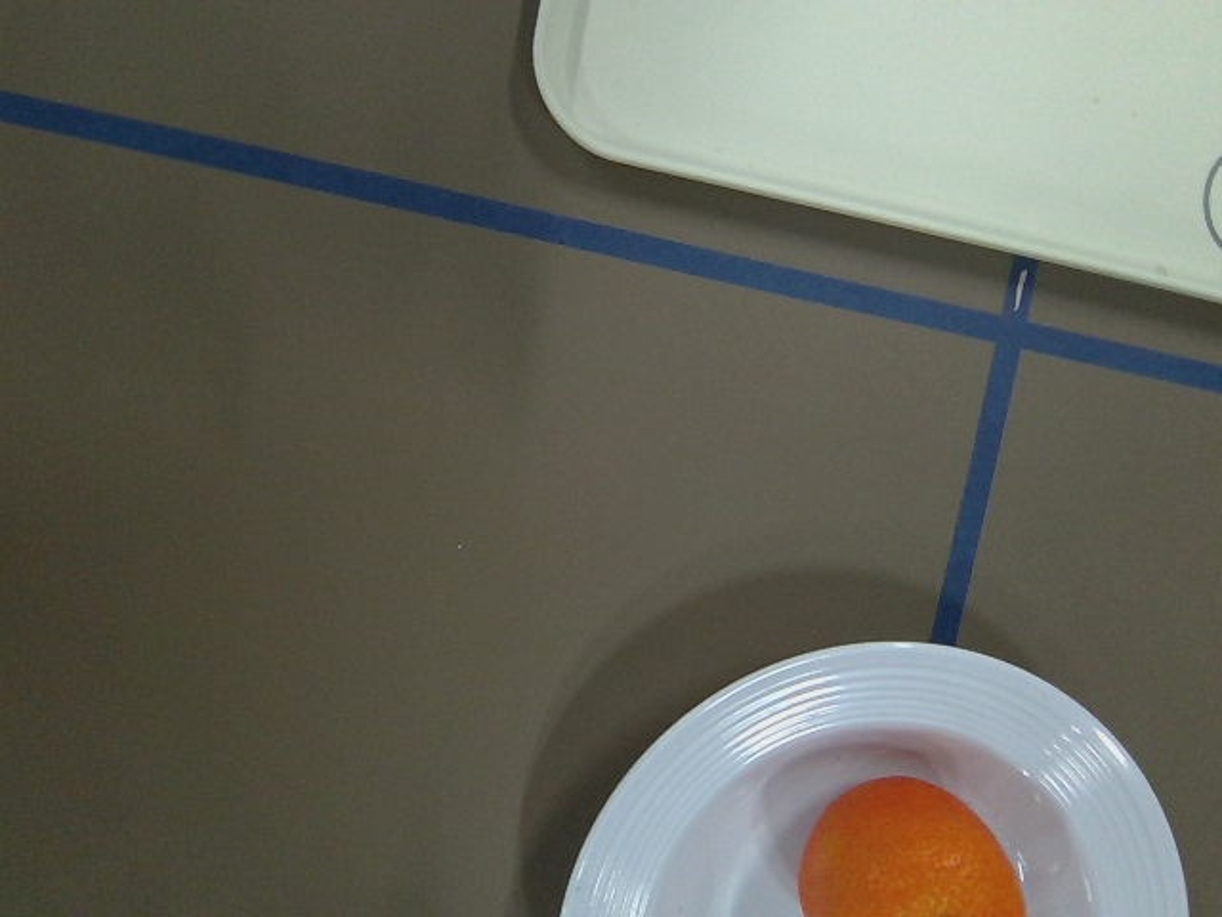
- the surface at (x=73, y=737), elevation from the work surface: 0mm
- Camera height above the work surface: 316mm
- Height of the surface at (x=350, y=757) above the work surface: 0mm
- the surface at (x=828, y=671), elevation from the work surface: 33mm
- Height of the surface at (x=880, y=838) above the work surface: 45mm
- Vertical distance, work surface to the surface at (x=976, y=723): 30mm
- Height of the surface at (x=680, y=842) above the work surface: 27mm
